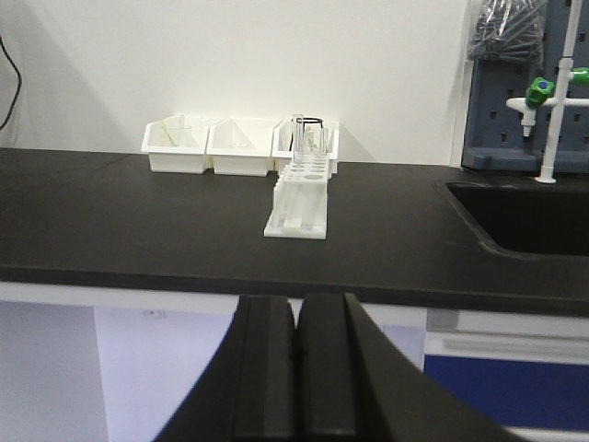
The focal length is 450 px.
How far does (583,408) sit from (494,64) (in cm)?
82.6

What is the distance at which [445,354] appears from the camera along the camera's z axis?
604 mm

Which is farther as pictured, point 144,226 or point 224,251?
point 144,226

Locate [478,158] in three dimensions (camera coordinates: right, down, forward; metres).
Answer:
(0.458, -0.118, 1.140)

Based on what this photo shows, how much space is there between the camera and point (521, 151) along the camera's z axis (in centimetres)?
117.6

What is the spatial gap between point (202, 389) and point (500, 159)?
1.176 metres

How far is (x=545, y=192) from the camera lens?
1029mm

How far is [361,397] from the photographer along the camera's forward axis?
0.082 metres

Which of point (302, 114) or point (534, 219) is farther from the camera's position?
point (302, 114)

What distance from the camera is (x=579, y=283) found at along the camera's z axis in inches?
23.24

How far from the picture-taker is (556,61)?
1.100 meters

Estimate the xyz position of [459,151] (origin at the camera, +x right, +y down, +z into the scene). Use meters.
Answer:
(0.445, -0.147, 1.229)

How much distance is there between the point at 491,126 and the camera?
3.904 ft

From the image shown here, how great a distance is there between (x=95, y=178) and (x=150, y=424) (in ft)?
1.960

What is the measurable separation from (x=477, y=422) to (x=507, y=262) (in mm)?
637

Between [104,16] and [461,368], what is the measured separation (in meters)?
1.197

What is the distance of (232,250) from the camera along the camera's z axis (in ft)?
2.189

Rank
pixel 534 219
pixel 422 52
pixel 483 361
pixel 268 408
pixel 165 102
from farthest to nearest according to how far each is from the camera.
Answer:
1. pixel 165 102
2. pixel 422 52
3. pixel 534 219
4. pixel 483 361
5. pixel 268 408

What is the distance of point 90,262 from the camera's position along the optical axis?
24.42 inches

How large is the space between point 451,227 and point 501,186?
13.45 inches

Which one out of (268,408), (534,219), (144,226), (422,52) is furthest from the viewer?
(422,52)

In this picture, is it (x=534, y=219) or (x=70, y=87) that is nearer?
(x=534, y=219)

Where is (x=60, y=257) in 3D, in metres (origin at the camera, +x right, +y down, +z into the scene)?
(-0.324, 0.071, 0.638)
